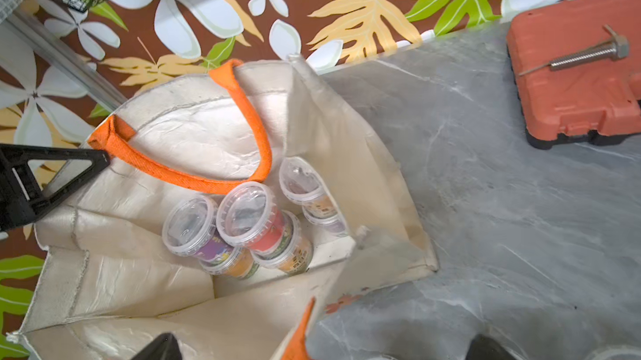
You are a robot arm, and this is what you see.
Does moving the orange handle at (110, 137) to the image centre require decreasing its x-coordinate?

No

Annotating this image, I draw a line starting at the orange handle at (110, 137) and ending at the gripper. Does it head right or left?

Right

